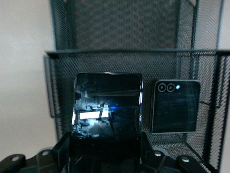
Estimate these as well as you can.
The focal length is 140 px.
**Question:** Can you estimate how wide the small black phone located at (175, 106) actually is (centimeters)?
**Answer:** Around 7.3cm

**Question:** From the camera's point of view, is the small black phone located at (175, 106) or the long black phone located at (106, 107) farther away?
**Answer:** The small black phone

